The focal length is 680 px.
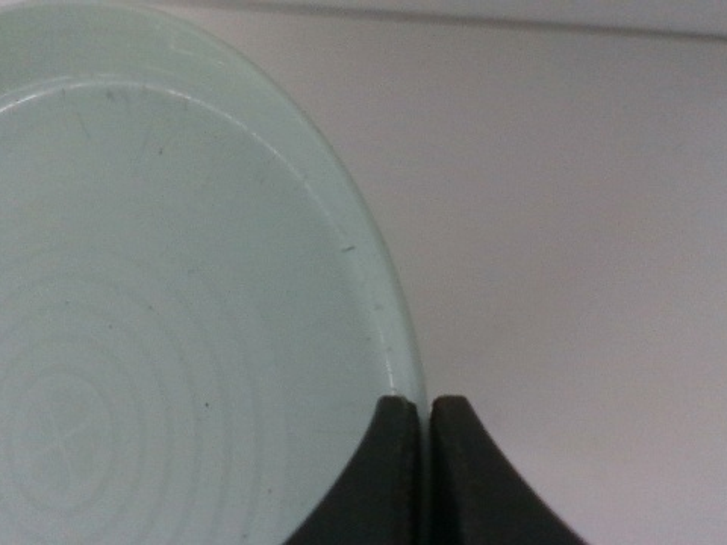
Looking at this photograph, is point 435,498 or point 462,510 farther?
point 435,498

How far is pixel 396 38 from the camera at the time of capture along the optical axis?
0.242m

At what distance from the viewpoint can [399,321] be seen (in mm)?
228

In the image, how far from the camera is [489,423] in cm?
22.5

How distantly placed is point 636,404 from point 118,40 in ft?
0.595

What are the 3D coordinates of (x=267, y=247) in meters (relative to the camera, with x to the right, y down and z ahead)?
(-0.020, -0.005, 0.145)

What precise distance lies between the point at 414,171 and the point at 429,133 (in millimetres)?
14

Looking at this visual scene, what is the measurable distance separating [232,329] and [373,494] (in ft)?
0.234

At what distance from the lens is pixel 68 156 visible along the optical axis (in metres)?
0.159

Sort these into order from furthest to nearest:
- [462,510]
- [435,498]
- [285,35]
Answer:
[285,35], [435,498], [462,510]

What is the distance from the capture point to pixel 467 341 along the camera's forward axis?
0.750 ft

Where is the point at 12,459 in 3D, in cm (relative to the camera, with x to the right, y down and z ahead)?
(-8.3, 4.5, 16.4)

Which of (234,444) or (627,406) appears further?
(627,406)

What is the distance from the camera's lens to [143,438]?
155 mm

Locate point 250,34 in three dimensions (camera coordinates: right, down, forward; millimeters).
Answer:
(-41, -87, 252)

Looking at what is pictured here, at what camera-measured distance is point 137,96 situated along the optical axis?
0.506ft

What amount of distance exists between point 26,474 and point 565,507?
15.6 centimetres

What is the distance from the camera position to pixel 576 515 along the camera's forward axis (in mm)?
217

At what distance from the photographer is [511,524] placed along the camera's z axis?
78 millimetres

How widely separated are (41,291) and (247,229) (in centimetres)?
5.4

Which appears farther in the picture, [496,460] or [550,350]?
[550,350]

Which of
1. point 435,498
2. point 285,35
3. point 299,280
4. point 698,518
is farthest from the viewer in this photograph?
point 285,35

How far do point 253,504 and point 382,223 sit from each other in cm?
11.6
